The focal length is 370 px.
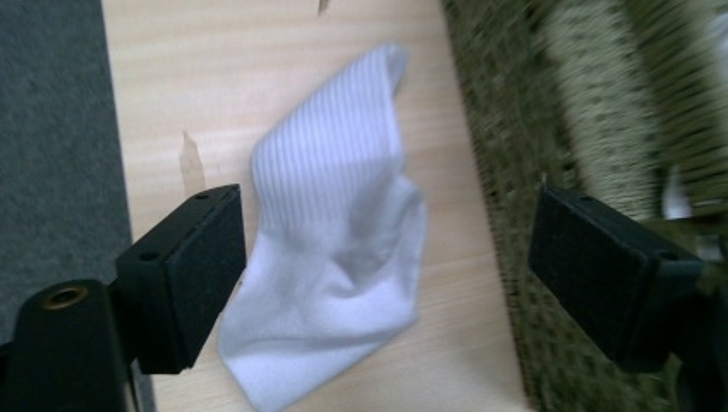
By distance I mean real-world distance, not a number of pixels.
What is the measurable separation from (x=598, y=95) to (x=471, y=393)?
0.181 m

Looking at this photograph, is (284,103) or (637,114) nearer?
(284,103)

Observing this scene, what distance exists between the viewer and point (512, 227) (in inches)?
7.09

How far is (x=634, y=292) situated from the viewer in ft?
0.225

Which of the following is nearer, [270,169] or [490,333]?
[270,169]

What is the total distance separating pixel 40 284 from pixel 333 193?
2.771 feet

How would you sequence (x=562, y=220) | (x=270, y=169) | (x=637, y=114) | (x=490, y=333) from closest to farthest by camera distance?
(x=562, y=220)
(x=270, y=169)
(x=490, y=333)
(x=637, y=114)

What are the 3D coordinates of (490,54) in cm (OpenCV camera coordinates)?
(5.9, -7.1, 17.4)

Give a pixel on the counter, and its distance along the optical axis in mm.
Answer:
(213, 69), 190 mm

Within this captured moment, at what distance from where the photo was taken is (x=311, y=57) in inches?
7.82

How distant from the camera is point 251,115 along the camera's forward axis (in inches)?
7.45

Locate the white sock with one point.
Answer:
(332,249)

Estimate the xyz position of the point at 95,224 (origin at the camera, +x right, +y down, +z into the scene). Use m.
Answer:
(-0.544, 0.036, 0.749)

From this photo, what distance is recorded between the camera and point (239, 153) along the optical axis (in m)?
0.186

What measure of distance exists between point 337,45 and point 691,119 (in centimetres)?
16.0

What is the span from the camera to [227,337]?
162 mm

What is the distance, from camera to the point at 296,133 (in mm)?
170

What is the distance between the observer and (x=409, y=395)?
0.180 meters

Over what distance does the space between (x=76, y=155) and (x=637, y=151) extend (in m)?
0.929
